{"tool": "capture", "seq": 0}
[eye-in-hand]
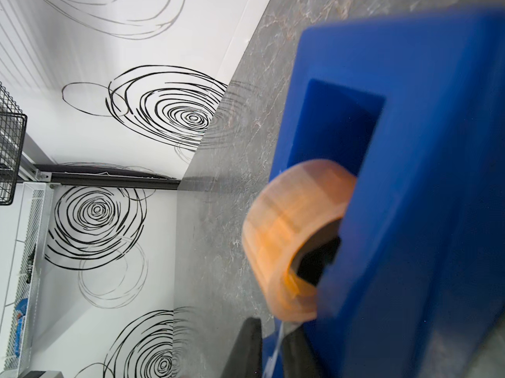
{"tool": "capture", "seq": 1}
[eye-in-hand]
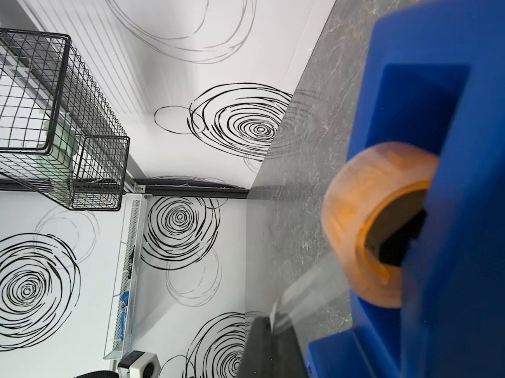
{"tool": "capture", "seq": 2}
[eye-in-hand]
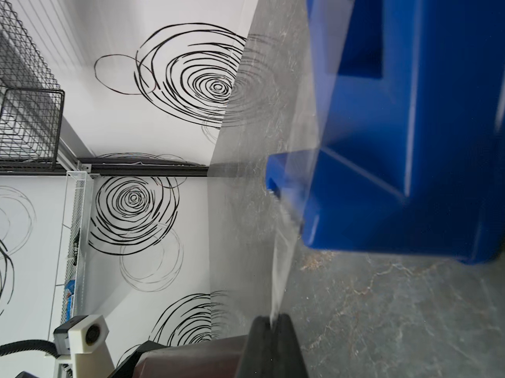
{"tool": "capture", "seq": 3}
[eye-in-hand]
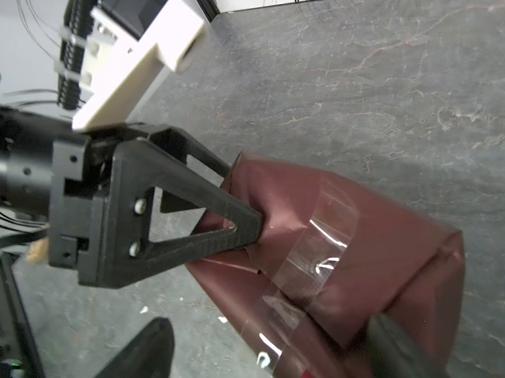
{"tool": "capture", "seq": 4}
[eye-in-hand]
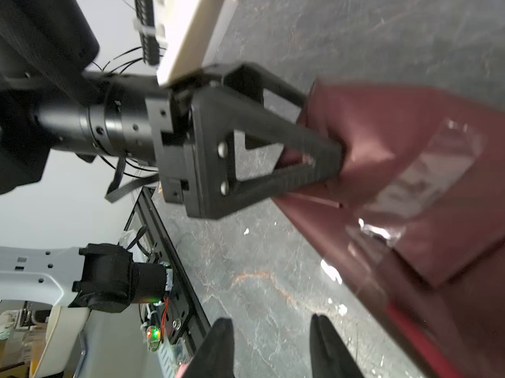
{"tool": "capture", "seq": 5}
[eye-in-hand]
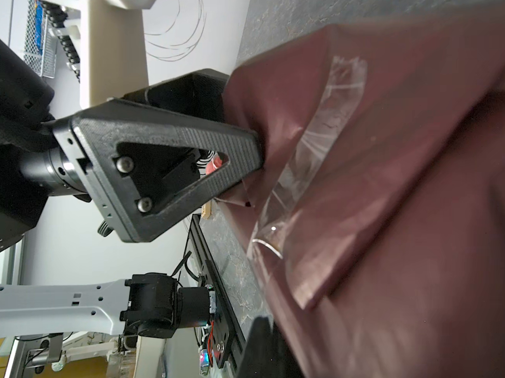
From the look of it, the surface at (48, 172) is 0.192 m from the camera.
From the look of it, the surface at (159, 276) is 0.454 m from the camera.
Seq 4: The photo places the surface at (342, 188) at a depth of 0.131 m.
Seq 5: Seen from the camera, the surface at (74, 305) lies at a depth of 0.386 m.
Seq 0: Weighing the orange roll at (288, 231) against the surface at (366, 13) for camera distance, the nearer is the orange roll at (288, 231).
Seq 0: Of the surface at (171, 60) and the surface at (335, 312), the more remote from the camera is the surface at (171, 60).
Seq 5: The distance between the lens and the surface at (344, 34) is 0.074 m.
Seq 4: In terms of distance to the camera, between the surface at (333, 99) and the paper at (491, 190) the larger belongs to the surface at (333, 99).
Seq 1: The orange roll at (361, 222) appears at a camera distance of 0.065 m.
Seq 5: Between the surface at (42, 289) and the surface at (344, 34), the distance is 0.470 m.
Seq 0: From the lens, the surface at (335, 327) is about 0.061 m away.
